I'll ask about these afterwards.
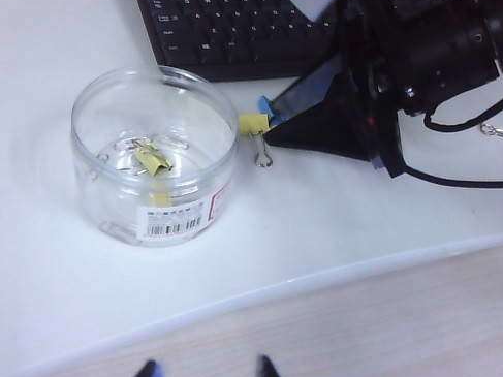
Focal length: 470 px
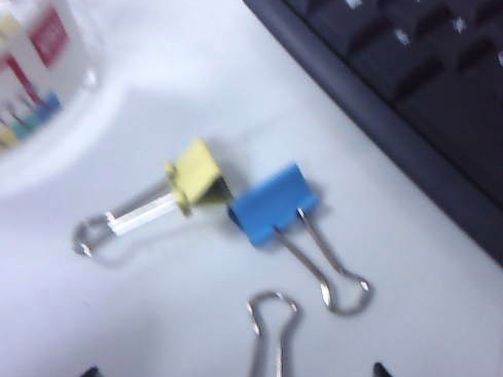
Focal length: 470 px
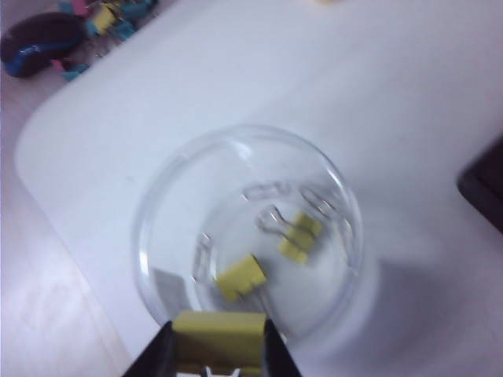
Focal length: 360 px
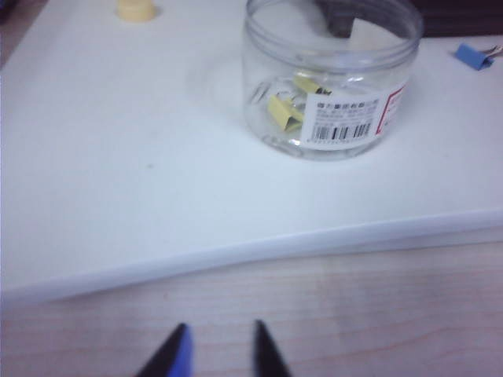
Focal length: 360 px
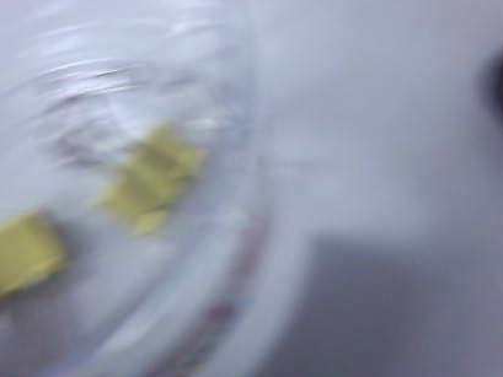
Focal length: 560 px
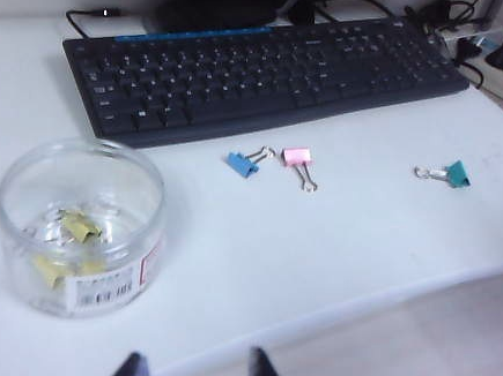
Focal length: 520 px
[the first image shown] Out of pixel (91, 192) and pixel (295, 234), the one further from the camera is pixel (295, 234).
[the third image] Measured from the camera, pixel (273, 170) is 9.1 in away.
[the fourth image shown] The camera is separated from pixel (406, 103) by 10.1 in.
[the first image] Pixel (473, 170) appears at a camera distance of 15.8 in.
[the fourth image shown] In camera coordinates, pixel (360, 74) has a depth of 7.0 in.
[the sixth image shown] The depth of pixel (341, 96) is 21.3 in.
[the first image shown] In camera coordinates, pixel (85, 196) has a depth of 11.4 in.
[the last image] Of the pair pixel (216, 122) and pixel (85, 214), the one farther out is pixel (216, 122).
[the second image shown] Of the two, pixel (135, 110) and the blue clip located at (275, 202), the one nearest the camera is the blue clip located at (275, 202).
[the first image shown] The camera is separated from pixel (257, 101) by 16.0 in.
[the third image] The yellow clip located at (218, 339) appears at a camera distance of 3.9 in.
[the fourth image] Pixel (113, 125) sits 9.2 in from the camera.
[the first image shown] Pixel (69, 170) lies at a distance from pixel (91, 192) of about 2.4 in.
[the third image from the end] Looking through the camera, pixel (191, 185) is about 8.0 in away.
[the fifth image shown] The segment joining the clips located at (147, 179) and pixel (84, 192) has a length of 0.8 in.
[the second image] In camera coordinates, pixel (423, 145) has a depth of 5.6 in.
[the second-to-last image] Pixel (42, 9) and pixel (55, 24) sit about 0.3 in from each other.
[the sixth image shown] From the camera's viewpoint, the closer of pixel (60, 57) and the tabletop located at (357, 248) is the tabletop located at (357, 248).
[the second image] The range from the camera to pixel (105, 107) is 6.8 in.
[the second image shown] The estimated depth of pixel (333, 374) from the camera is 5.0 in.
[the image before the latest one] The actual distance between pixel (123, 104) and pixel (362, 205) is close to 2.9 in.
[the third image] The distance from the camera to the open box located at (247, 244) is 8.5 in.
